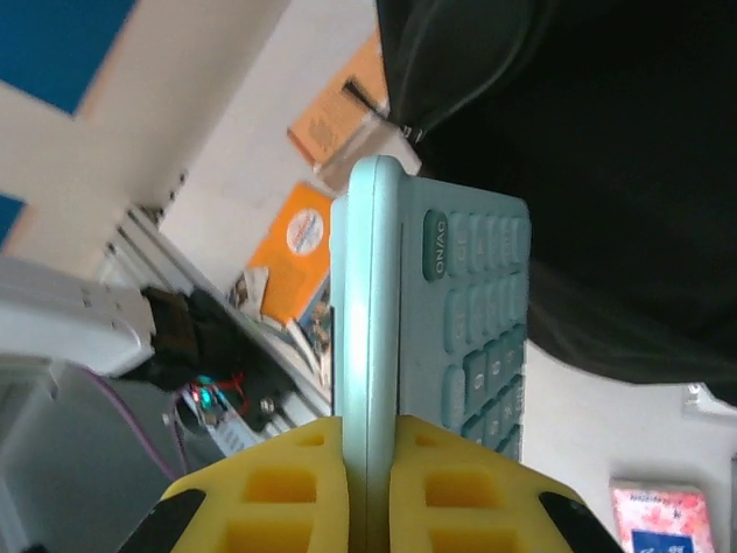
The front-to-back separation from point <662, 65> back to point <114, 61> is 29.3cm.
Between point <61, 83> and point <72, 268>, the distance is 27.0cm.
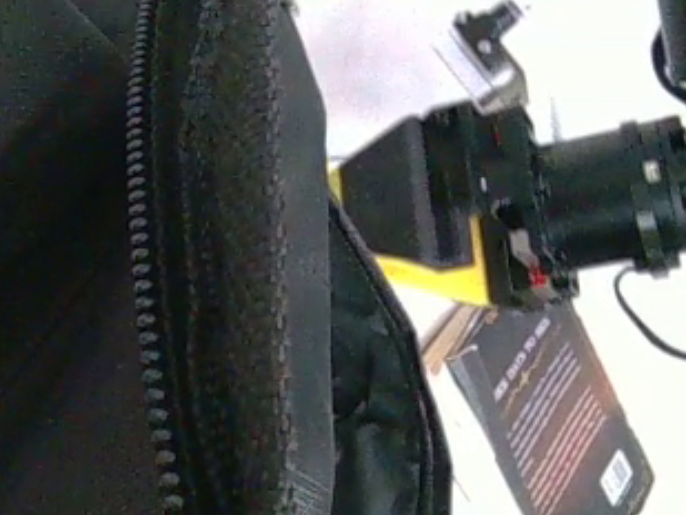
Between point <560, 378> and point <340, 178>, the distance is 26.1cm.
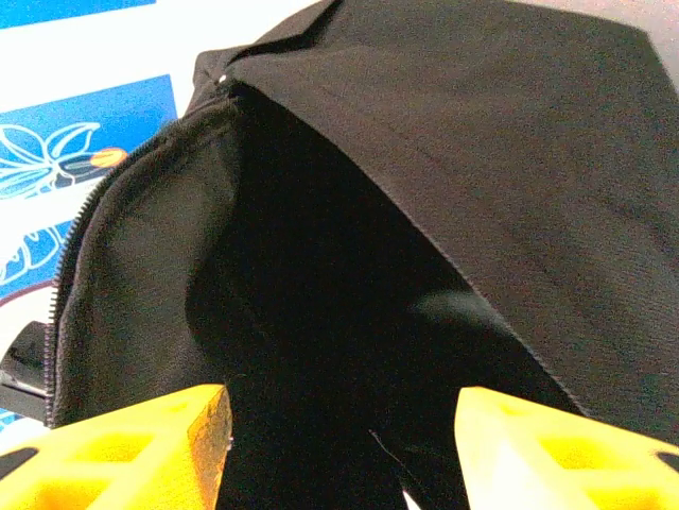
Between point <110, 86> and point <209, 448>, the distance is 64.8cm.
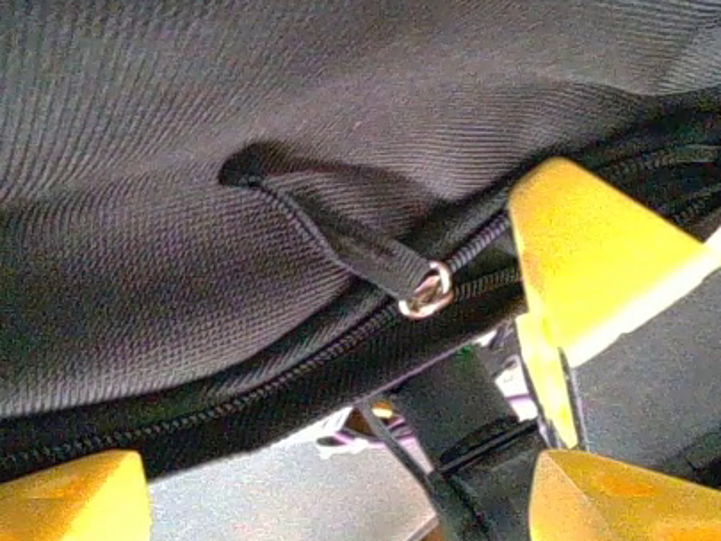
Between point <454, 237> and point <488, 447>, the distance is 29.5cm.
